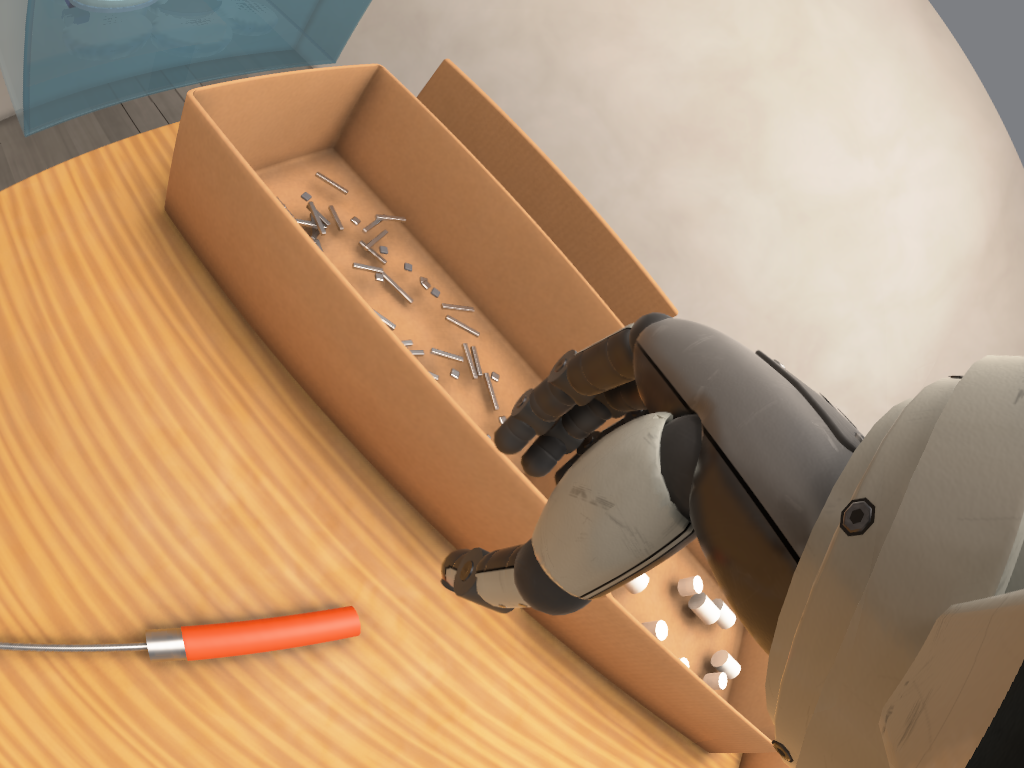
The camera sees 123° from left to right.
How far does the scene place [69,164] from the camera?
33.4 cm

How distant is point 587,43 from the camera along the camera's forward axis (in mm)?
1323

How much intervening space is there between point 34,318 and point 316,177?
0.396 metres

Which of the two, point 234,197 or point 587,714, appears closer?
point 234,197

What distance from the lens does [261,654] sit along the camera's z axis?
1.025 ft

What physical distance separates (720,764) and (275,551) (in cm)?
75.8

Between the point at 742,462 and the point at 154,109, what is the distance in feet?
6.541

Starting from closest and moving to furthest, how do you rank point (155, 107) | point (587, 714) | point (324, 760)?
point (324, 760) < point (587, 714) < point (155, 107)

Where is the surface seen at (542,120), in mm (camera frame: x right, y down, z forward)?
(111, -959, 1557)

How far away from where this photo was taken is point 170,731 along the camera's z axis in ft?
0.761

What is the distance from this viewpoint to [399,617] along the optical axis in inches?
15.93

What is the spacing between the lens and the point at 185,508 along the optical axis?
12.81 inches

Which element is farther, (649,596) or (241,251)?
(649,596)

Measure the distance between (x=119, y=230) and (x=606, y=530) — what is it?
546mm

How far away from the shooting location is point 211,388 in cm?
38.2

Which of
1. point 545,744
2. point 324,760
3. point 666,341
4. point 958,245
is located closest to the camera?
point 666,341

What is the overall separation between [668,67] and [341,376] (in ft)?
4.897

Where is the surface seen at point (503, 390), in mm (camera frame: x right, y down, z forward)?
(-11, 8, 611)

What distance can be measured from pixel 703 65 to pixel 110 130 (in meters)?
1.974

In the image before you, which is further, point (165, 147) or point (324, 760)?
point (165, 147)

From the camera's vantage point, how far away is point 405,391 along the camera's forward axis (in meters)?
0.366

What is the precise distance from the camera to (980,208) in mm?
957

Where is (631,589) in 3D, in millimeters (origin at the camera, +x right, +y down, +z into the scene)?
(152, 261, 555)
